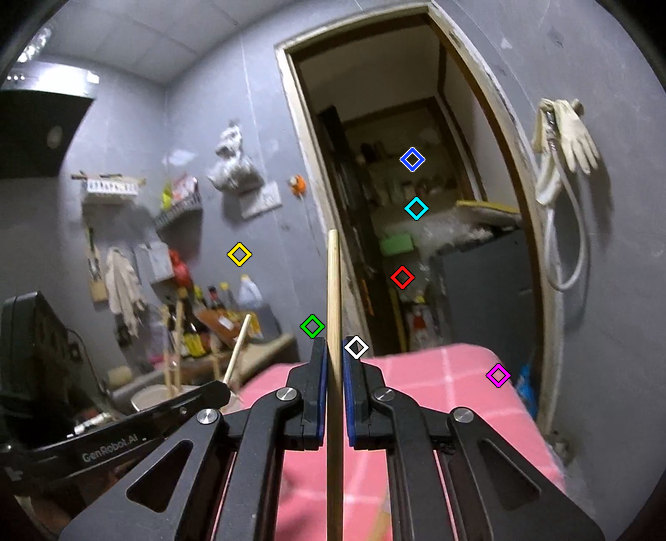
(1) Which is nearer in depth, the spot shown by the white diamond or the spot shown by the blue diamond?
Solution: the spot shown by the white diamond
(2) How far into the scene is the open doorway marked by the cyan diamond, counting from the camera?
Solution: 194.0 centimeters
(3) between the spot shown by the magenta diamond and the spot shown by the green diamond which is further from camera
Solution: the spot shown by the green diamond
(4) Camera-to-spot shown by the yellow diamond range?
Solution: 95.5 centimeters
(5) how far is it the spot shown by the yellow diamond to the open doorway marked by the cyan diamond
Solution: 151.9 centimeters
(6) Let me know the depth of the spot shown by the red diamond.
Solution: 200.8 centimeters
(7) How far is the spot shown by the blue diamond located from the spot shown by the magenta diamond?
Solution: 197.3 centimeters
